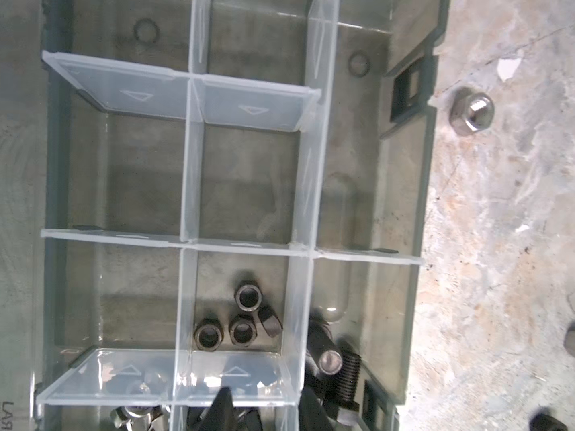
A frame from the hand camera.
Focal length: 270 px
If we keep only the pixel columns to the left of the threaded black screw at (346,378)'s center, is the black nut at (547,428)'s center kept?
No

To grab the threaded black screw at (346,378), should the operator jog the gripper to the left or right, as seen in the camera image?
Right

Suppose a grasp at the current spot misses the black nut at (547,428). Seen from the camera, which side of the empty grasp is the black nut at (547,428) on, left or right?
Right

